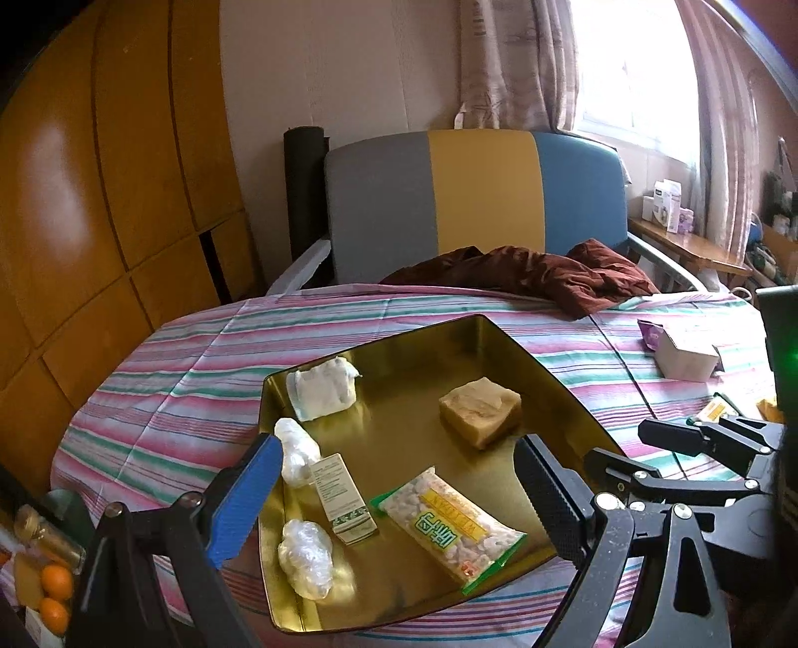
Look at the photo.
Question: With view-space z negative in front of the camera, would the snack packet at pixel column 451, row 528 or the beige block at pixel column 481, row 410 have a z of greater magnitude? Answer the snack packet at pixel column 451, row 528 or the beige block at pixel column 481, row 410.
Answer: the beige block

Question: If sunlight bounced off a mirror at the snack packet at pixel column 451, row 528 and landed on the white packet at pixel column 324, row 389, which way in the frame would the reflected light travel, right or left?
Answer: left

